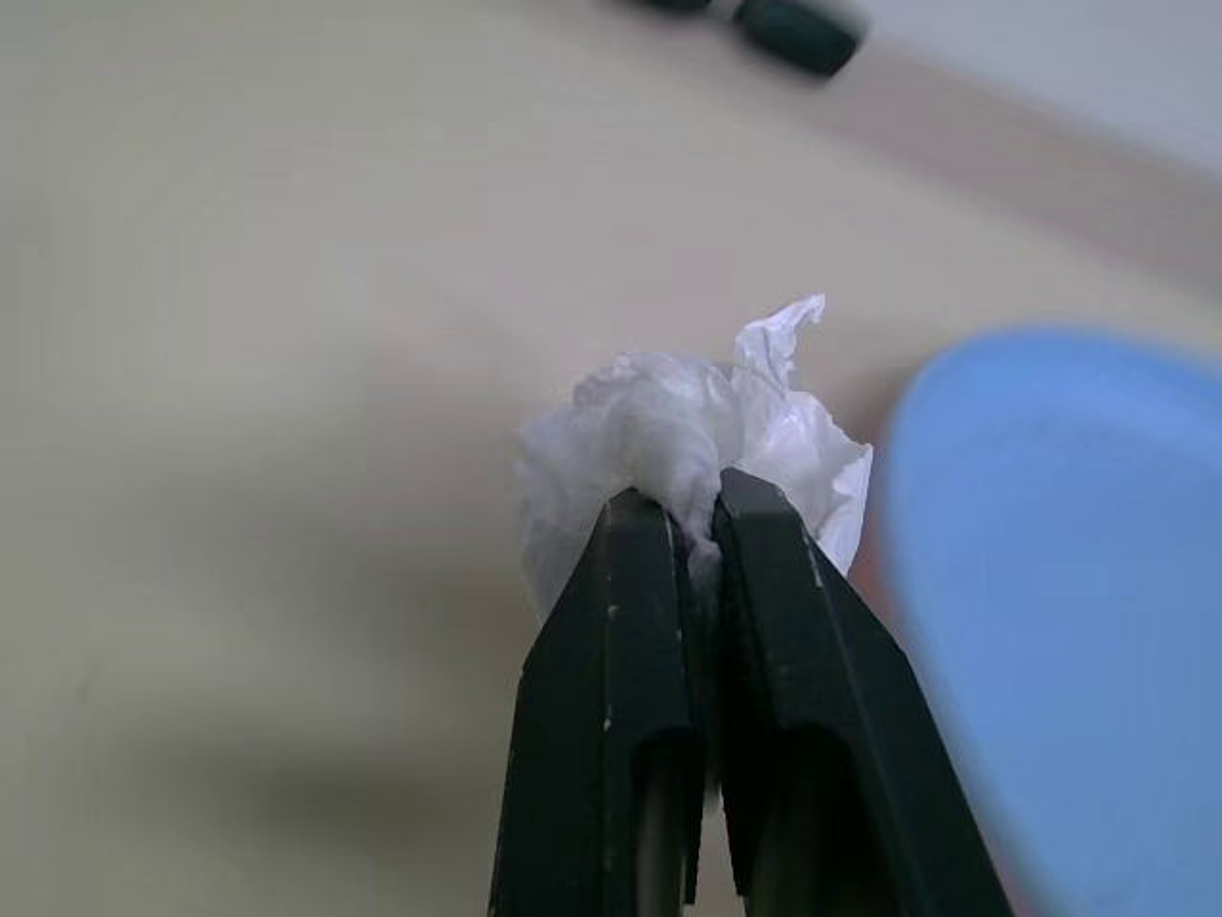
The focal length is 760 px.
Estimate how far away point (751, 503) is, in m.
0.078
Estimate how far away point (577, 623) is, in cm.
6.7
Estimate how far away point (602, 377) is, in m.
0.103
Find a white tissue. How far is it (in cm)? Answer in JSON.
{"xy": [655, 425], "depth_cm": 8.9}
